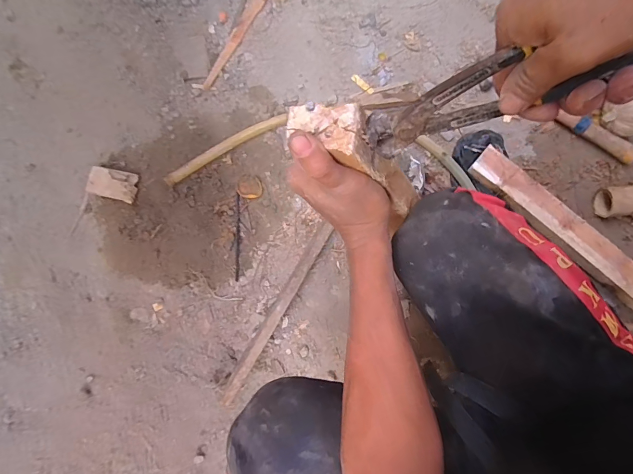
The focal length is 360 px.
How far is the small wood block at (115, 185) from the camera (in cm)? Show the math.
Endpoints: (87, 177), (138, 190)
True size: about 10.3 cm
Size in the image = sqrt((138 - 87)^2 + (190 - 177)^2) = 53 px
Depth = focal length * true size / size in the image = 360 * 10.3 / 53 = 70.0 cm
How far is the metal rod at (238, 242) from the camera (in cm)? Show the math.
Endpoints: (238, 192), (238, 282)
True size: about 17.5 cm
Size in the image = 282 - 192 = 90 px
Depth = focal length * true size / size in the image = 360 * 17.5 / 90 = 70.0 cm
